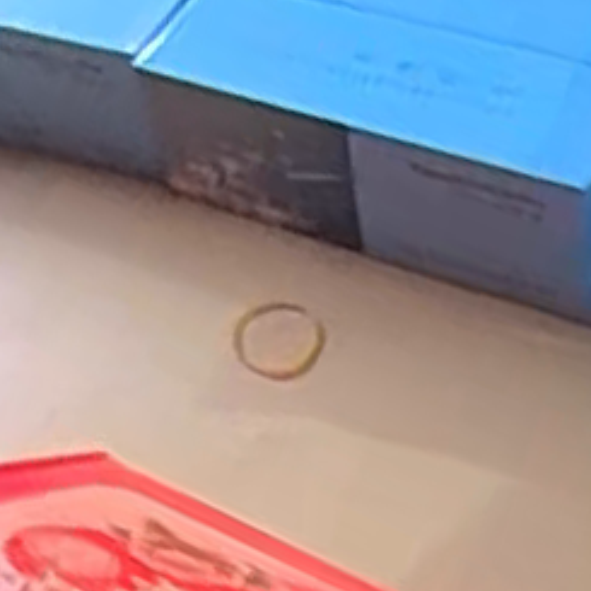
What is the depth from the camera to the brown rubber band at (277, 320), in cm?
90.7
